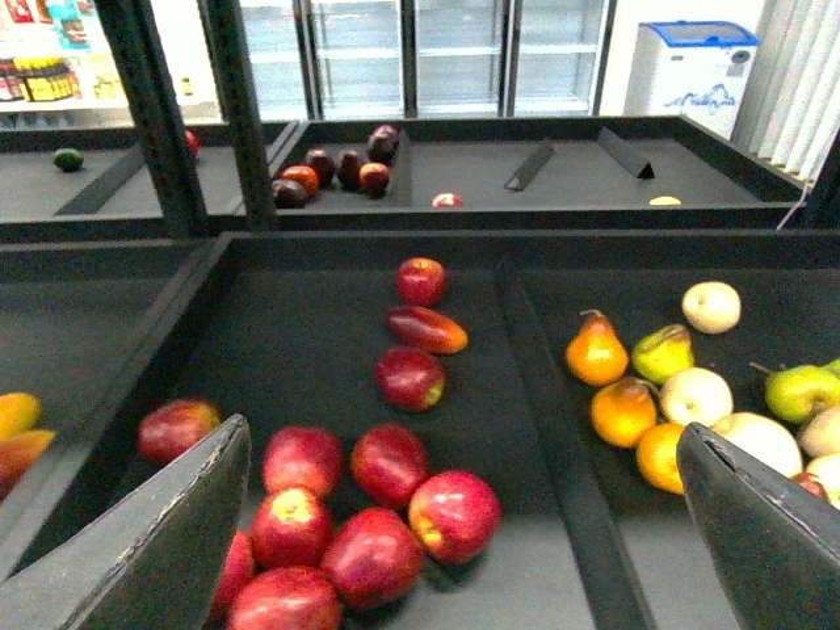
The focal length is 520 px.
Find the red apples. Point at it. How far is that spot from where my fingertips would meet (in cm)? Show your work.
Where the fingertips would meet: at (461, 438), depth ≈ 10.0 cm
Red apples: at (453, 515), depth ≈ 48.3 cm
Ahead = object depth - fingertip depth = 48.3 - 10.0 = 38.3 cm
Right of the fingertips ≈ 2.3 cm
Down from the fingertips ≈ 15.7 cm
Total distance = sqrt(ahead^2 + right^2 + down^2) = sqrt(38.3^2 + 2.3^2 + 15.7^2) = 41.5 cm
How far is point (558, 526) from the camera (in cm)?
53.7
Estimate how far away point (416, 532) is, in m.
0.493
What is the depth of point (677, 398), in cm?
61.8
